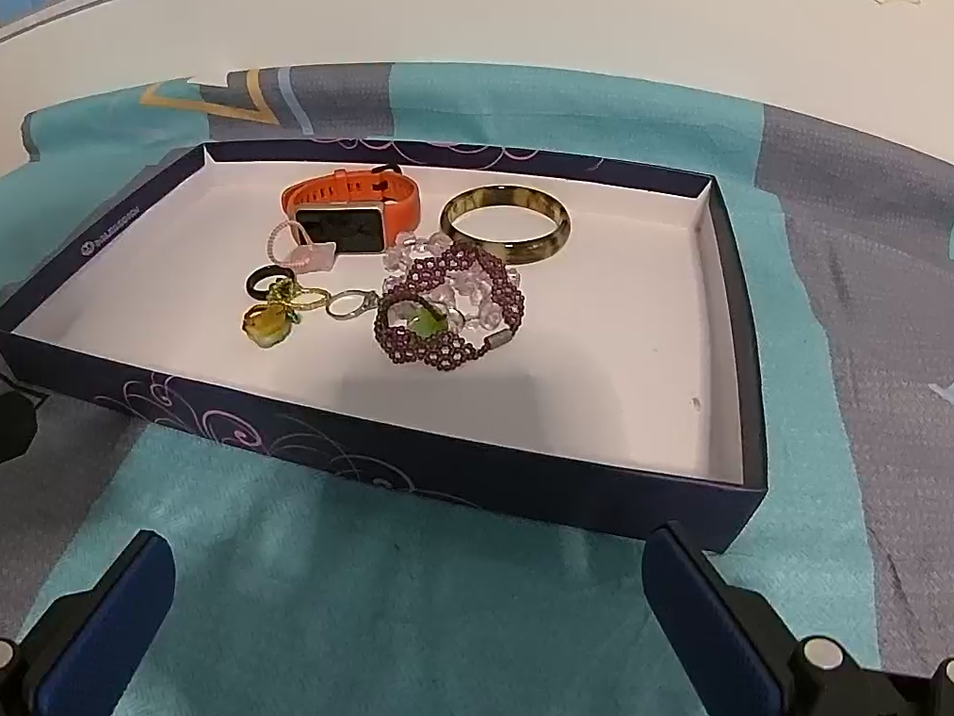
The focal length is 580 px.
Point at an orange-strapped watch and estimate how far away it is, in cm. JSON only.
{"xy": [357, 208], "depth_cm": 24.7}
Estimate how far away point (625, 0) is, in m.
0.288
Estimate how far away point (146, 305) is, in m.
0.252
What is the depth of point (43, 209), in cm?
37.1
